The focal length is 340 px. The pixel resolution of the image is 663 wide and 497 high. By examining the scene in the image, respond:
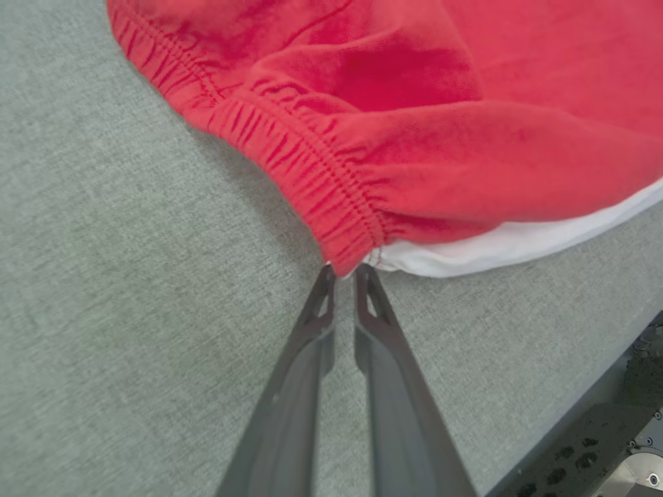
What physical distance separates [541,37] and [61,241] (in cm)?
21.1

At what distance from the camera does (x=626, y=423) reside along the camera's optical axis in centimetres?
36.5

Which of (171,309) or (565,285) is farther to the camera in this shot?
(565,285)

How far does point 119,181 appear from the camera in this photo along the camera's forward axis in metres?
0.110

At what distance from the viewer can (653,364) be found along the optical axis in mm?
436

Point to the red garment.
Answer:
(452, 103)

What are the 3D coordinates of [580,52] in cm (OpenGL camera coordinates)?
(12.0, 9.5, -15.2)

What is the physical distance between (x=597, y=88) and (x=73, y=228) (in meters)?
0.220

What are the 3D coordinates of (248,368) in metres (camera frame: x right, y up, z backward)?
(-0.025, -0.036, -0.103)

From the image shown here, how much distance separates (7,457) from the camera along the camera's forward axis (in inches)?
3.57

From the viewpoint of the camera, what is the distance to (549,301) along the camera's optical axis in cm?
13.0

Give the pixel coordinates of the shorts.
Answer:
(452, 139)

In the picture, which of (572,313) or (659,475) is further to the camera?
(659,475)

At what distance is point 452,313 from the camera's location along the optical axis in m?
0.118

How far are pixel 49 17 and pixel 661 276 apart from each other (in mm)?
287

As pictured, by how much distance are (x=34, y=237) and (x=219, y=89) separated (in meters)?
0.075

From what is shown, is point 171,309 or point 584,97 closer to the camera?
point 171,309

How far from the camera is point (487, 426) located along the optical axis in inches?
4.61

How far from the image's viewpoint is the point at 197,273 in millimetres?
107
